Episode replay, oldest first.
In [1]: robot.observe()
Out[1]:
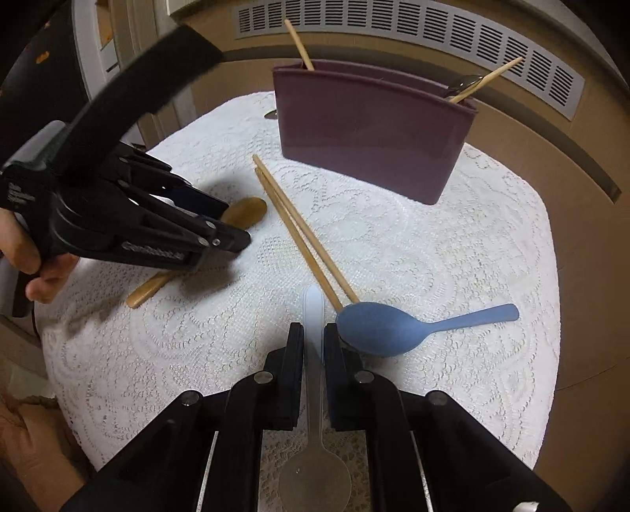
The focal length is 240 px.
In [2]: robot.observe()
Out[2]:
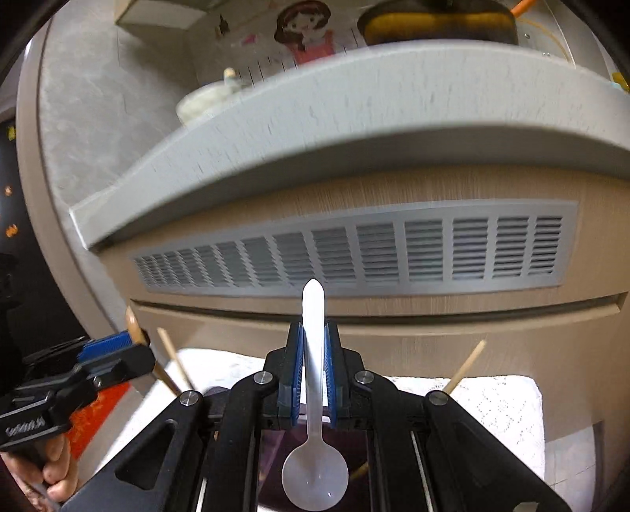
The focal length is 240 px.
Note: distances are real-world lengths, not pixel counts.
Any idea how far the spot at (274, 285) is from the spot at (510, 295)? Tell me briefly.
About 232 mm.
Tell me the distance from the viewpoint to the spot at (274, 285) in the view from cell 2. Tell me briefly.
I'd say 248 mm.
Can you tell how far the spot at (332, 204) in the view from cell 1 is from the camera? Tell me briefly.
About 206 mm.
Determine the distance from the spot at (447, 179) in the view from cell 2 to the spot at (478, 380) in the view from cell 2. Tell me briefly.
Looks like 228 mm.
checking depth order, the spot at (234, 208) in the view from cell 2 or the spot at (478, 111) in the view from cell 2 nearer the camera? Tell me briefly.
It's the spot at (478, 111) in the view from cell 2.
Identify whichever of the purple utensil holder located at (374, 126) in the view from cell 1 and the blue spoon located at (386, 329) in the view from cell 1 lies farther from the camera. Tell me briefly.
It would be the purple utensil holder.
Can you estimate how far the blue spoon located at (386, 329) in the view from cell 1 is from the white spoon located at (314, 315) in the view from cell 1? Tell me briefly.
Somewhere around 45 mm.
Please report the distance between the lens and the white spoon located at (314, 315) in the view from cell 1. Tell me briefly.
150 mm, roughly.
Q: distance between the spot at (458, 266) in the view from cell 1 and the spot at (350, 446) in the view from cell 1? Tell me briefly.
They're about 151 mm apart.
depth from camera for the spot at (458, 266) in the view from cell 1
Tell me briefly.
170 mm from the camera.
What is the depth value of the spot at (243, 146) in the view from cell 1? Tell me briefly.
It's about 269 mm away.
